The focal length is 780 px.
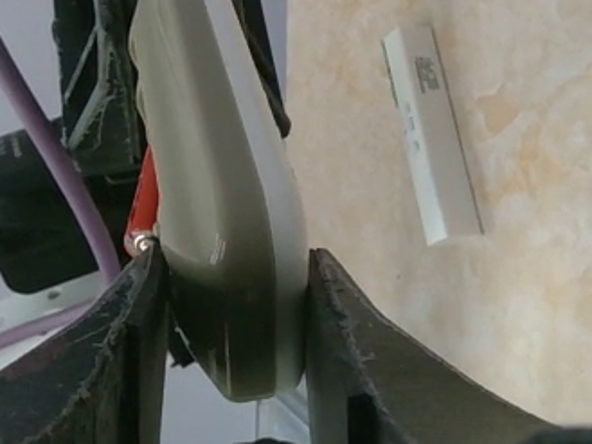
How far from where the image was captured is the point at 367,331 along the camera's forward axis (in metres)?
0.10

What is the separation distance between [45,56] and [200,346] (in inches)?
25.67

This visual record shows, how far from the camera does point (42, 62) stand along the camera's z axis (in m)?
0.72

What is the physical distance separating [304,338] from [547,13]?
371 millimetres

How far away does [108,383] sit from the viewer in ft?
0.29

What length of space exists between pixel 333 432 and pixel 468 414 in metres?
0.02

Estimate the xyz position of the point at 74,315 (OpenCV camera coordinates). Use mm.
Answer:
(-105, 44, 368)

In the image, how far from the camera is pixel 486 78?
0.49 metres

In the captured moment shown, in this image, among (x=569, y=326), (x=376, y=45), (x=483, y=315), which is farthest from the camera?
(x=376, y=45)

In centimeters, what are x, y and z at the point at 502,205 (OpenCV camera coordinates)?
(12.8, -1.1, 49.1)

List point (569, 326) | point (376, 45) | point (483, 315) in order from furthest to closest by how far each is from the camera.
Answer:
point (376, 45), point (483, 315), point (569, 326)

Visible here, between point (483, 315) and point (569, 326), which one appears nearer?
point (569, 326)

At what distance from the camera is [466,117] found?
0.52 metres

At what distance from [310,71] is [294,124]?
6.3 cm

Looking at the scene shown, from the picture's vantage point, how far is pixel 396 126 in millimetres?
596

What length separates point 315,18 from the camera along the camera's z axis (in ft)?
2.32

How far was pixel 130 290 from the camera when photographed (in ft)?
0.38

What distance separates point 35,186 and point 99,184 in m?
0.03

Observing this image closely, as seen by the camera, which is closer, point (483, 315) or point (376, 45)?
point (483, 315)

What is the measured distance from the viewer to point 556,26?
43.6 cm

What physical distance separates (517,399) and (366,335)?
1.387 feet

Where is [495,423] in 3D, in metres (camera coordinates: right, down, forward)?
(0.018, 0.018, 0.074)
